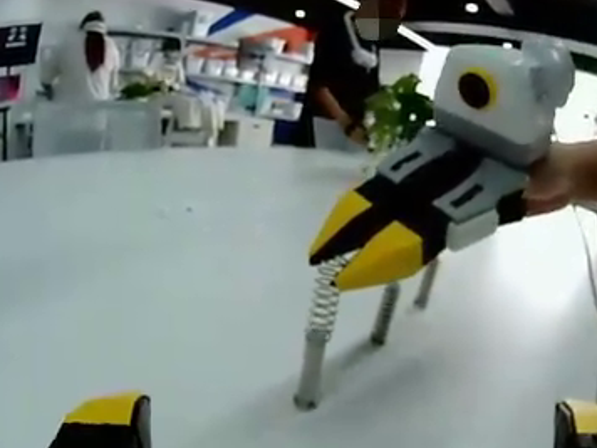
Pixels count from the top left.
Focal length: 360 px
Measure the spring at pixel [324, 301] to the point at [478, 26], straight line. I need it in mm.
around 5446 millimetres
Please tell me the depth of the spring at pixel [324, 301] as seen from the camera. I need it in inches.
around 7.5 inches
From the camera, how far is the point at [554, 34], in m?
around 3.310 metres
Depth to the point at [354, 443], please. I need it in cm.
around 18.8 centimetres
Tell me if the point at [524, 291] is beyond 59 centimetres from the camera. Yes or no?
no
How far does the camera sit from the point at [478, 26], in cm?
around 406.3 centimetres
